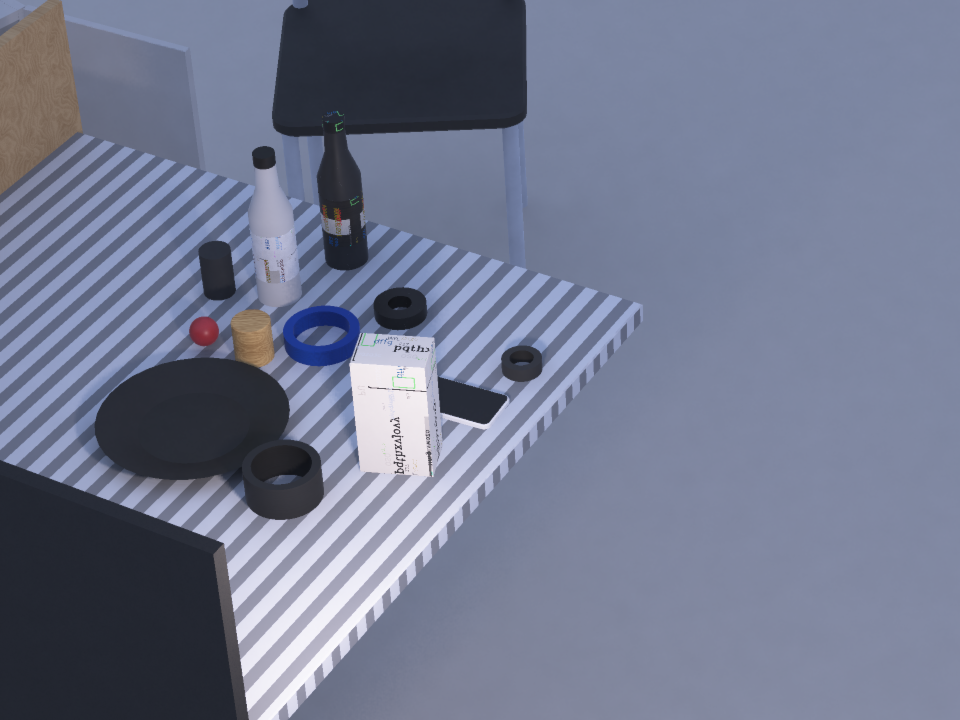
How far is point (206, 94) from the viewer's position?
599.7cm

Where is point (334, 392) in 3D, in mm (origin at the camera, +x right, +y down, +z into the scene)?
(-189, 42, 3828)

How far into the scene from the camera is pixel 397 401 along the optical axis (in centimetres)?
361.6

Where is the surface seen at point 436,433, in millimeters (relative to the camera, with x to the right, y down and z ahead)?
(-54, 92, 3682)

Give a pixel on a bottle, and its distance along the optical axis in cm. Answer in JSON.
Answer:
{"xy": [341, 199], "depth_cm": 397.1}

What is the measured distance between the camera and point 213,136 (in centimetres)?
587.1

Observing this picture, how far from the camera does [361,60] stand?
5195 millimetres

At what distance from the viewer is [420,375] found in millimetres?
3584

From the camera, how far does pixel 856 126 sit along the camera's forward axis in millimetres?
5777

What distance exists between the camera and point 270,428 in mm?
3753

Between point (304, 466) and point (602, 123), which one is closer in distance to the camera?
point (304, 466)

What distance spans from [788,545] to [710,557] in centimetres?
13.0

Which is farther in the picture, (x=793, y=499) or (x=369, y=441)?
(x=793, y=499)

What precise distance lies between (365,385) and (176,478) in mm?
273

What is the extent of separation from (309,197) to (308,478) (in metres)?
2.119

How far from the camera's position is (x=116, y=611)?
3.272 meters

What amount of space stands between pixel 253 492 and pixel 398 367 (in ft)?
0.786

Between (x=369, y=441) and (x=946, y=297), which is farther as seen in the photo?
(x=946, y=297)
